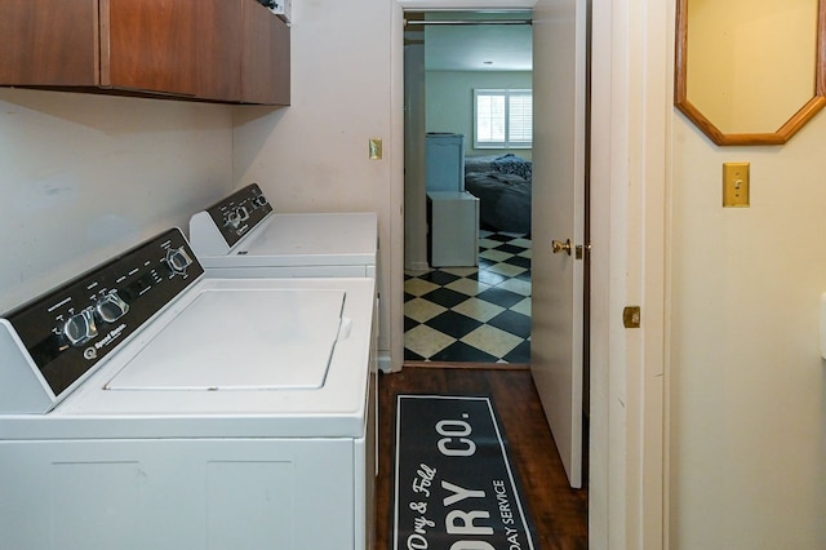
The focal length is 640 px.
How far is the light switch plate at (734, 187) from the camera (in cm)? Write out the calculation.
Opposite edges: (736, 162), (736, 207)
Physical size ≈ 9.4 cm
Apparent size = 207 - 162 = 45 px
Depth = focal length × physical size / apparent size = 640 × 9.4 / 45 = 133.7 cm
